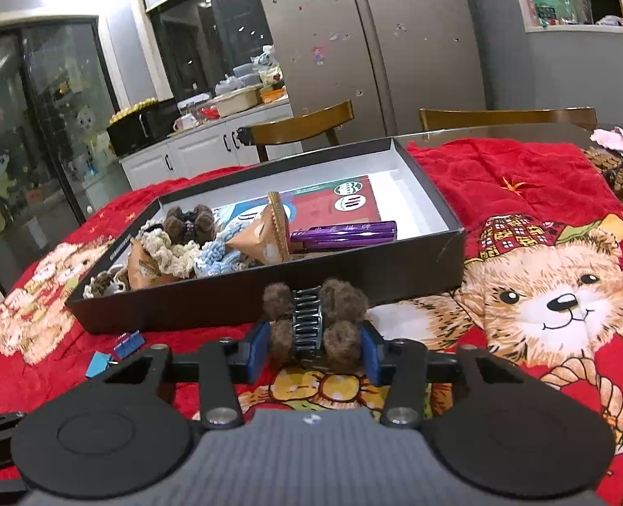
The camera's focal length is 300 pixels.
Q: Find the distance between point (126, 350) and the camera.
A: 19.9 cm.
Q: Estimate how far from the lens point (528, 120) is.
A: 55.1 cm.
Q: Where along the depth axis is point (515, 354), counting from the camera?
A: 12.5 cm.
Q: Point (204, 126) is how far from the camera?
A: 173.5 cm.
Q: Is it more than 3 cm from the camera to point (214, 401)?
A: Yes.
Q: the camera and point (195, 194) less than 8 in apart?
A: No.
